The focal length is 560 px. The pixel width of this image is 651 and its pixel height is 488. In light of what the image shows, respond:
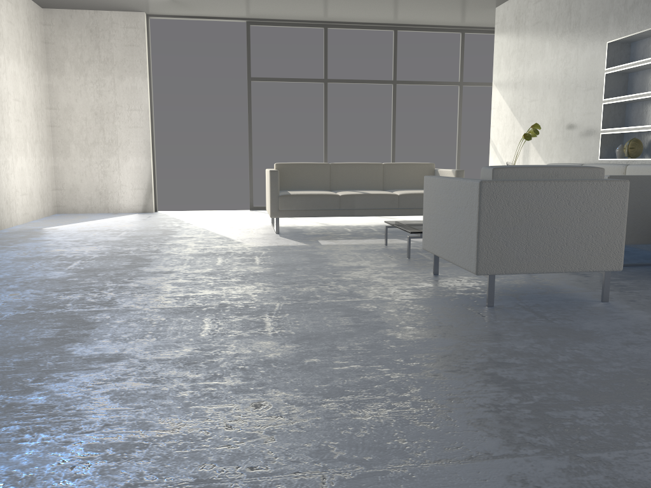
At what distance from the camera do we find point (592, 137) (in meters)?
4.98

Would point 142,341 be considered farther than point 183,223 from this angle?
No

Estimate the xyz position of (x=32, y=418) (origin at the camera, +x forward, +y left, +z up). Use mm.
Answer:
(1509, 785, -467)

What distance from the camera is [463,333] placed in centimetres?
225

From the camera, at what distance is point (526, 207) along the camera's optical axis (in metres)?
2.59

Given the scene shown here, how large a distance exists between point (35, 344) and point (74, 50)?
5.93 metres

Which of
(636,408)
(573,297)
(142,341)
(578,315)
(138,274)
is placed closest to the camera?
(636,408)

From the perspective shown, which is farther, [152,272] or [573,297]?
[152,272]

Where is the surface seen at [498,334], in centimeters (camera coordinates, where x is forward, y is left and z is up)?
(224, -68, -36)

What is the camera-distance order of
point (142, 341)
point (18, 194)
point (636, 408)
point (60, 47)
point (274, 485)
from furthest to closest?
point (60, 47) → point (18, 194) → point (142, 341) → point (636, 408) → point (274, 485)

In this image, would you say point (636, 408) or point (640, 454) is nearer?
point (640, 454)

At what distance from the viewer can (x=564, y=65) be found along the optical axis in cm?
538

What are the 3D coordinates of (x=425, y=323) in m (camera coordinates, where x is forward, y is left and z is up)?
(2.39, -0.43, -0.34)

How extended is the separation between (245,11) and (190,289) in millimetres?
5054

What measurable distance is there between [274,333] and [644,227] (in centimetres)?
264

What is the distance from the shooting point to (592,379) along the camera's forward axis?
1.78m

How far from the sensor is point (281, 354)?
6.57 ft

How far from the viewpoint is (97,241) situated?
4.76 m

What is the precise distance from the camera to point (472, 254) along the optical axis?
264 centimetres

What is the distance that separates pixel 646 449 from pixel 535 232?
1398 millimetres

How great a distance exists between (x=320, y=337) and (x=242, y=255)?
197 cm

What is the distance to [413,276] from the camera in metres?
3.34

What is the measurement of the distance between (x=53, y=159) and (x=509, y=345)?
6632mm
